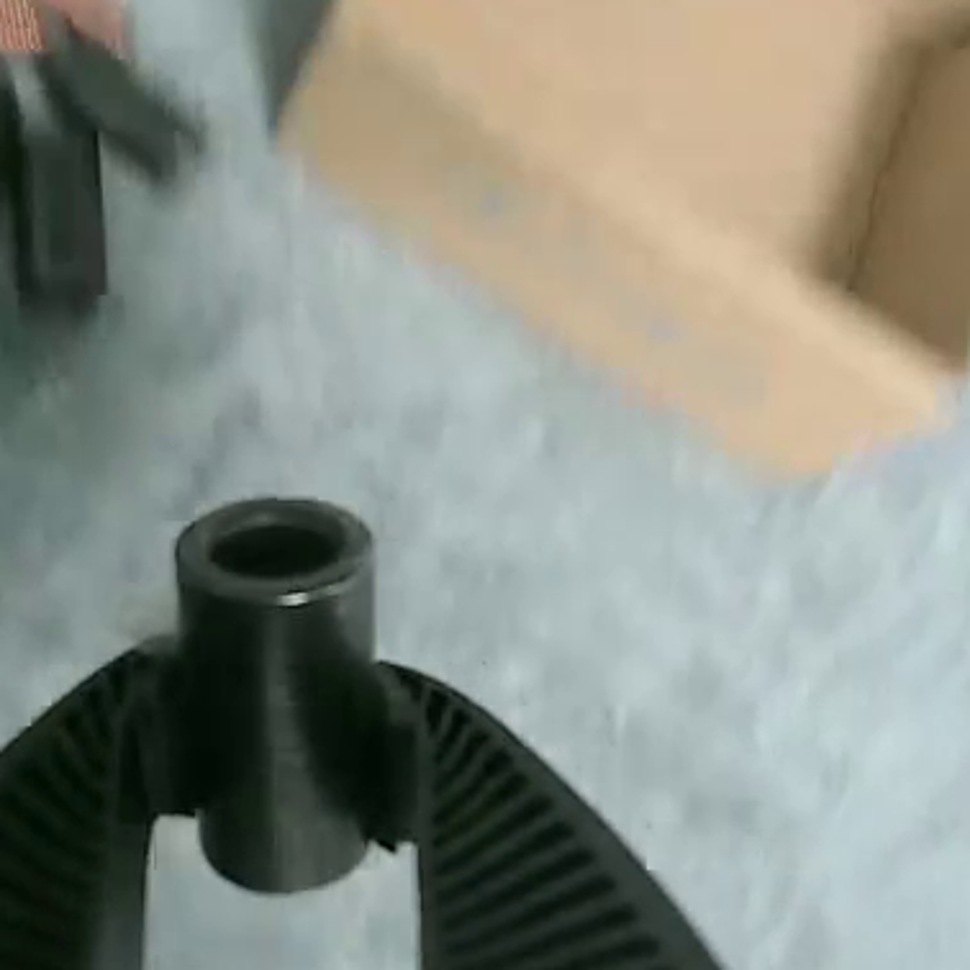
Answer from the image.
Can I get the width of the black sleeve? 0.9 inches
What is the direct line distance between the black sleeve at (273,617) and the box at (624,280)? 6.7 inches
how long is the black sleeve actually, not in the image 1.6 inches
How much distance separates the camera from the box? 10.0 inches
